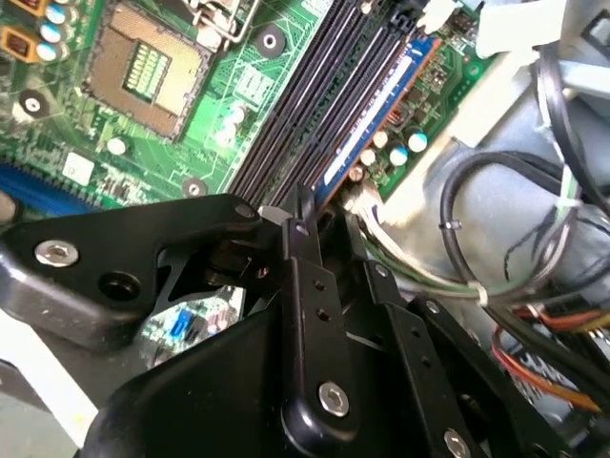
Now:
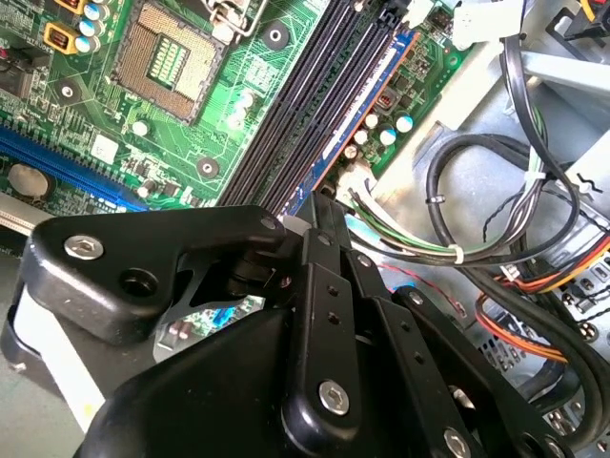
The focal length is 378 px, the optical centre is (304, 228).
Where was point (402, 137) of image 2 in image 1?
[414, 156]
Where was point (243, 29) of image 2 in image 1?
[232, 33]
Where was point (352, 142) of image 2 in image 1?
[358, 163]
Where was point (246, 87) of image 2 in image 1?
[236, 100]
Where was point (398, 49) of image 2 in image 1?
[414, 58]
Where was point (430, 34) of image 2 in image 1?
[448, 40]
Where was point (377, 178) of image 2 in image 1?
[384, 201]
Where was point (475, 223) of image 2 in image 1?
[493, 250]
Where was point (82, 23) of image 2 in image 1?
[44, 27]
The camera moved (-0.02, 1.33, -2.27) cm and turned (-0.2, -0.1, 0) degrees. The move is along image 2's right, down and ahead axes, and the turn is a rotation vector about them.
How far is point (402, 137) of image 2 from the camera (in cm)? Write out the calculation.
Match in image 1: (414, 156)
Lens distortion: small
Without the rotation = (414, 156) rotated by (0.2, 0.1, 0) degrees = (415, 155)
Parallax in y = 155 - 137 = 18 px
Pixels from centre = 155 - 228 = -73 px
Depth = (focal length * move down - pixels from centre * move ahead) / parallax = (378 * 1.33 - (-73) * (-2.27)) / 18 = (502.74 - 165.71) / 18 = 337.03 / 18 = 18.7 cm
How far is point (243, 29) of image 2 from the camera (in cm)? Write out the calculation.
Match in image 1: (232, 33)
Lens distortion: small
Without the rotation = (232, 33) rotated by (0.2, 0.1, 0) degrees = (233, 31)
Parallax in x = 233 - 243 = -10 px
Pixels from centre = 233 - 304 = -71 px
Depth = (focal length * move right - pixels from centre * move ahead) / parallax = (378 * (-0.02) - (-71) * (-2.27)) / (-10) = (-7.56 - 161.17) / (-10) = -168.73 / (-10) = 16.9 cm
